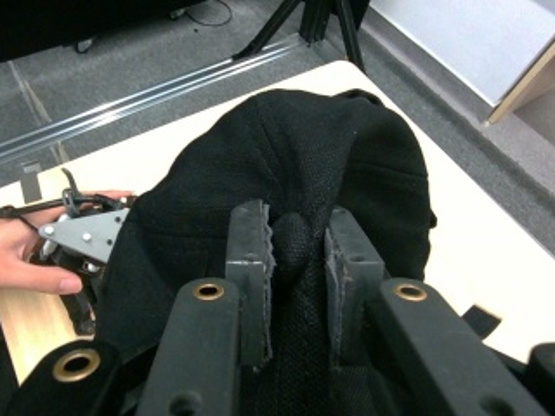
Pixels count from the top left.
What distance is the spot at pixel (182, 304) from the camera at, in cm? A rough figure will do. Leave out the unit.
7
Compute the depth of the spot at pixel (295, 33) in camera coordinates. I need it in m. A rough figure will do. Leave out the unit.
1.63
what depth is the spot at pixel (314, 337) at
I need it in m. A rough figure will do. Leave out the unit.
0.09
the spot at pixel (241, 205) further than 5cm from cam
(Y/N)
Y
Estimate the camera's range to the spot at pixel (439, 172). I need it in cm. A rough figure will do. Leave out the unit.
55
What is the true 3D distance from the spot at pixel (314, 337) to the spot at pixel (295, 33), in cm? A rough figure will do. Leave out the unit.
173
